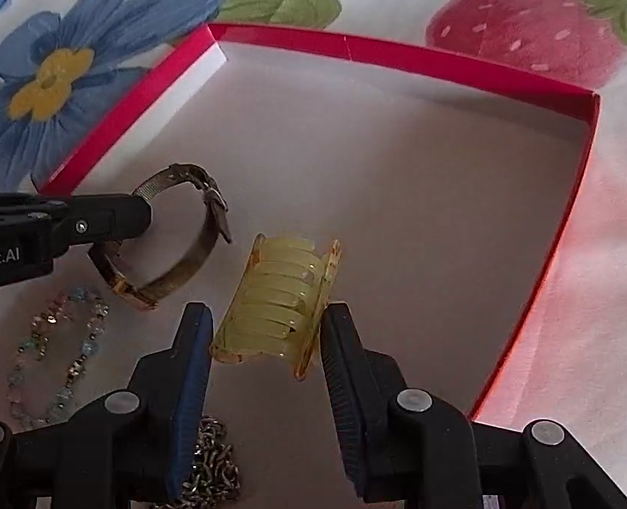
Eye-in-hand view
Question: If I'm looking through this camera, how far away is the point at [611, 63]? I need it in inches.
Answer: 6.2

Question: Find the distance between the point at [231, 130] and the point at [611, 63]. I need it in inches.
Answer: 7.3

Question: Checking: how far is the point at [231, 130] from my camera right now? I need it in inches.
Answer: 8.3

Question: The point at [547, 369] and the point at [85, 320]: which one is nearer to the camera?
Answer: point at [547, 369]

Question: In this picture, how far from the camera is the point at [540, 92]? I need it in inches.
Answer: 5.8

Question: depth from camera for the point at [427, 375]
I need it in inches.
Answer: 5.2

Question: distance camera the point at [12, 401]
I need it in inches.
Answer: 6.5

